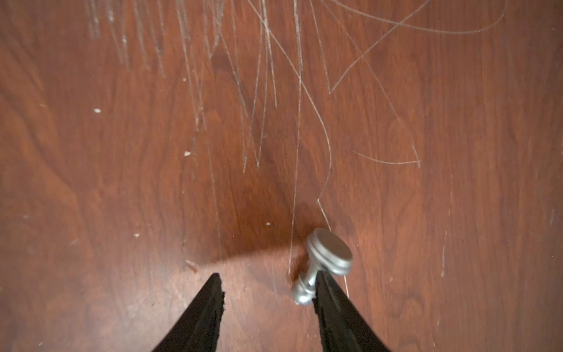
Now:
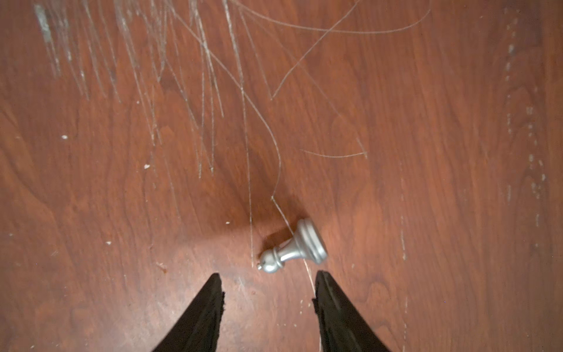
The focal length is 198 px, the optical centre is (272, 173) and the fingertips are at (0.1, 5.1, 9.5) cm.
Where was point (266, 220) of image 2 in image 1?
[309, 224]
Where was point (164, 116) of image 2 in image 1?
[212, 99]
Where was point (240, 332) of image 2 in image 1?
[267, 341]
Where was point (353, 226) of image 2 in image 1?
[397, 238]
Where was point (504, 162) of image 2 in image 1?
[552, 184]
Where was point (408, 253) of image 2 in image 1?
[447, 270]
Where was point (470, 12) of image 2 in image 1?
[542, 23]
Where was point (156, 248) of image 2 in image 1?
[188, 244]
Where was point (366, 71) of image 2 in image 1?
[431, 74]
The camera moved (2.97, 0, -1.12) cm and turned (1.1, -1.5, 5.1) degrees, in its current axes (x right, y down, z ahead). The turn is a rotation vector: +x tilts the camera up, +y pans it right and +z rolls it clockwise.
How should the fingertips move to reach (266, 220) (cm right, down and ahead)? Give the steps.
Match in image 1: (309, 224)
Lens distortion: small
With the camera's turn undone = (309, 224) rotated by (-1.1, 1.5, -5.1) degrees = (319, 225)
Disparity in x = 319 − 266 = 53 px
Pixels from centre = 319 − 272 = 47 px
Depth = (focal length × move right − pixels from centre × move ahead) ÷ disparity = (198 × 2.97 − 47 × (-1.12)) ÷ 53 = (588.06 − (-52.64)) ÷ 53 = 640.7 ÷ 53 = 12.1 cm
Right of the camera ≈ -0.4 cm
Down from the camera ≈ 2.7 cm
From the fingertips = (right, down, depth) − fingertips = (-0.4, 2.7, 12.1) − (0.1, 5.1, 9.5) = (-0.5, -2.4, 2.6) cm
Would closing now pinch that exact spot? no
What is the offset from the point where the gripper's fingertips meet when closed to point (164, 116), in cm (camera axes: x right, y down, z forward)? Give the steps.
Match in image 1: (212, 99)
Lens distortion: small
With the camera's turn undone = (212, 99) rotated by (-1.1, 1.5, -5.1) degrees = (212, 109)
Disparity in x = 212 − 164 = 48 px
Pixels from centre = 212 − 272 = -60 px
Depth = (focal length × move right − pixels from centre × move ahead) ÷ disparity = (198 × 2.97 − (-60) × (-1.12)) ÷ 48 = (588.06 − 67.2) ÷ 48 = 520.86 ÷ 48 = 10.9 cm
Right of the camera ≈ -5.9 cm
Down from the camera ≈ -2.9 cm
From the fingertips = (right, down, depth) − fingertips = (-5.9, -2.9, 10.9) − (0.1, 5.1, 9.5) = (-6.0, -8.0, 1.4) cm
Would closing now pinch that exact spot? no
